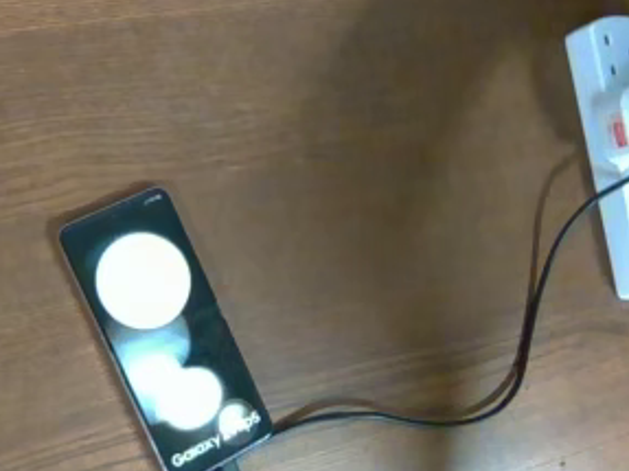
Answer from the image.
Between the point at 496,182 and the point at 143,139, the greater distance from the camera belongs to the point at 496,182.
Between the point at 286,299 and the point at 439,18, the greater distance from the camera belongs to the point at 439,18.
Between the point at 248,60 and the point at 549,366, the greater distance from the camera belongs to the point at 549,366.
